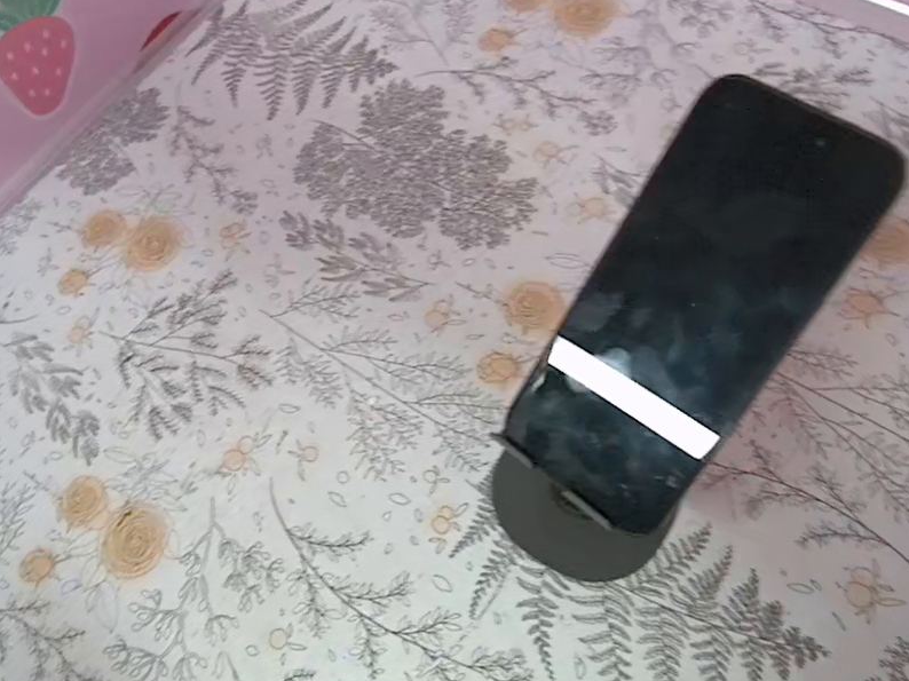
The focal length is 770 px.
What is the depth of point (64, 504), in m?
0.429
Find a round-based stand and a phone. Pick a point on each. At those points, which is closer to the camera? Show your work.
Round-based stand: at (552, 541), depth ≈ 36.1 cm
Phone: at (766, 198), depth ≈ 26.1 cm
Comparison: 26.1 < 36.1
Closer: phone
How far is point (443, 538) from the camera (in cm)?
37.4
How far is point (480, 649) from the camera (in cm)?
35.0
